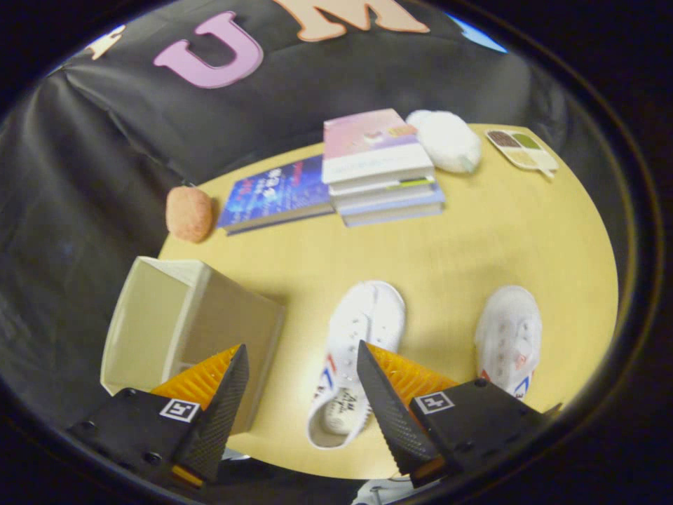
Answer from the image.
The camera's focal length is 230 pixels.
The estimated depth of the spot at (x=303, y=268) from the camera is 37.2 centimetres.
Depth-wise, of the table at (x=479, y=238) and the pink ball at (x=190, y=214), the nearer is the table.
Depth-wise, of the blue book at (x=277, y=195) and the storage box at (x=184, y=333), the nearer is the storage box.
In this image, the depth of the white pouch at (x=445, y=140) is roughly 31.2 centimetres.
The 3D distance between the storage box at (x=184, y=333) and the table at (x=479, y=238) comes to 39.4 centimetres.
